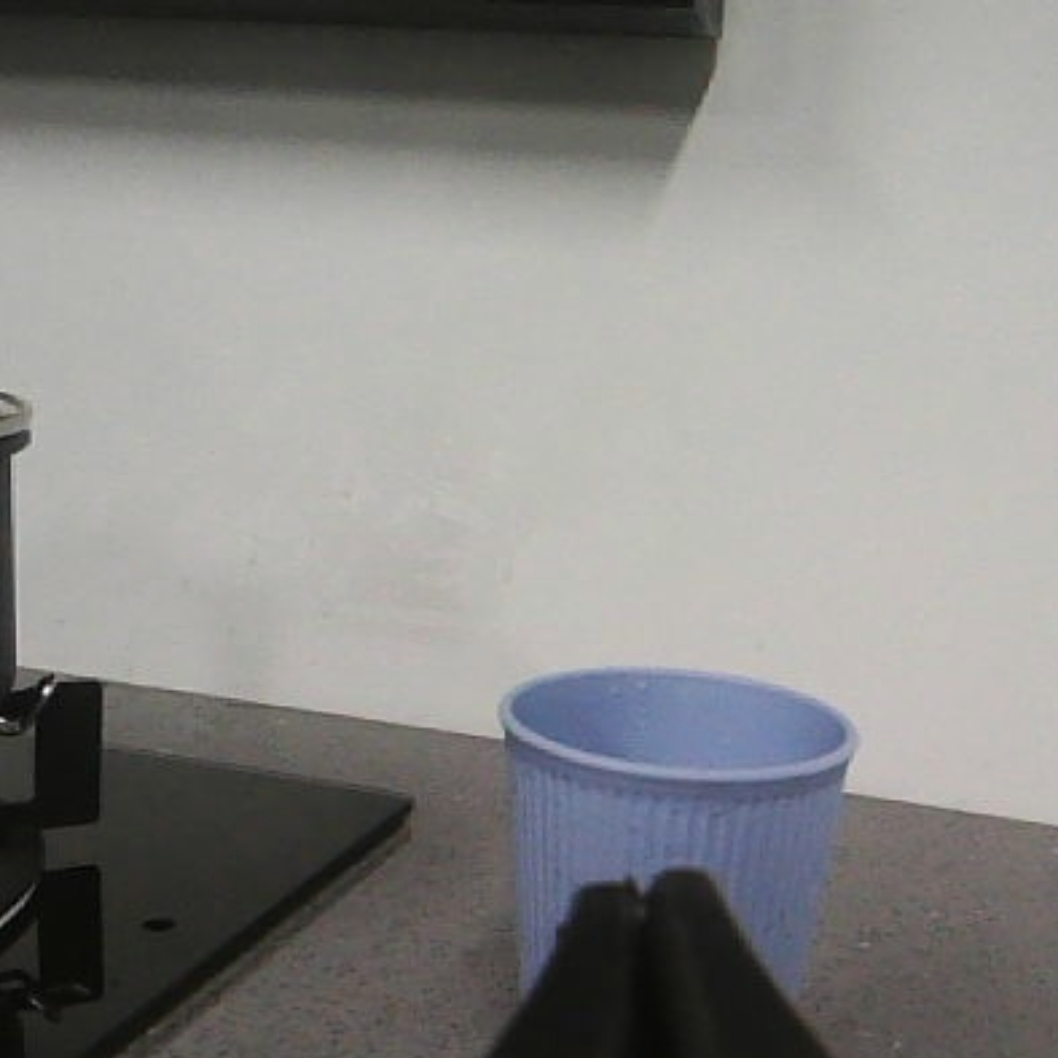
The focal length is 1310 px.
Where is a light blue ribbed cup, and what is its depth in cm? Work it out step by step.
Location: (648, 812)
Edges: (517, 826), (833, 833)
Size in the image = √((833 - 517)² + (833 - 826)²) = 316 px
Real size ≈ 6.8 cm
Depth = focal length × real size / size in the image = 1310 × 6.8 / 316 = 28.2 cm
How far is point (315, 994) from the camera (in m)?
0.378
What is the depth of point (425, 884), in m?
0.455
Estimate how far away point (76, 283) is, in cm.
61.3
